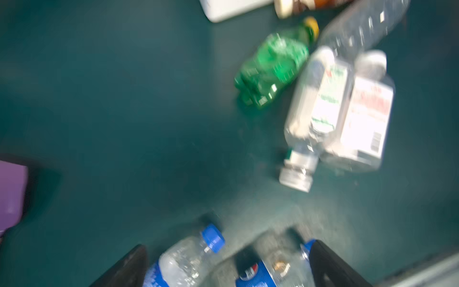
Q: After img = np.fliplr(img), which side of the green bottle at column 271, row 69 is the blue-capped bottle at column 184, row 265 on, right or left?
A: Right
Q: If a cloth is pulled across the picture starting from the right edge, which gets covered first: the blue-capped bottle at column 184, row 265 or the green bottle at column 271, row 69?
A: The green bottle
